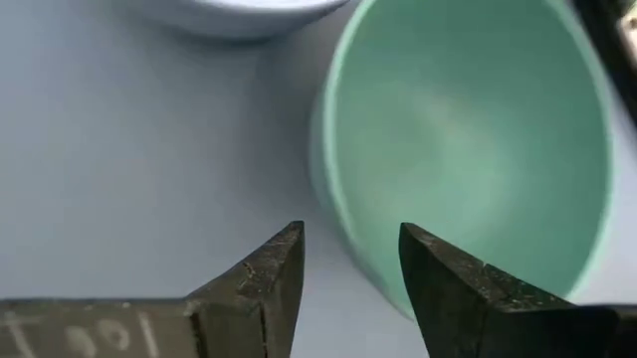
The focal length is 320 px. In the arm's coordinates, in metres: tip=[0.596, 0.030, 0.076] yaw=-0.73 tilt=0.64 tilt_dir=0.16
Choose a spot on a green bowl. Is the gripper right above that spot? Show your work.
Green bowl: pixel (461, 142)
Going straight down, the gripper lands at: (285, 229)
Gap right in the picture: about 0.107 m
Gap up in the picture: about 0.053 m
Picture right, in the arm's axes = (cos(yaw), sin(yaw)) = (cos(-0.73), sin(-0.73)) = (0.745, -0.667)
Picture up, in the arm's axes = (-sin(yaw), cos(yaw)) = (0.667, 0.745)
Move = gap right * picture right + gap up * picture up = 0.107 * (0.745, -0.667) + 0.053 * (0.667, 0.745) = (0.115, -0.032) m
Goal = tip + move = (0.596, 0.030) + (0.115, -0.032) = (0.711, -0.002) m
Distance to move = sqrt(0.115^2 + (-0.032)^2) = 0.119 m
Lined up (within 0.02 m)? 0.119 >= 0.02, so no
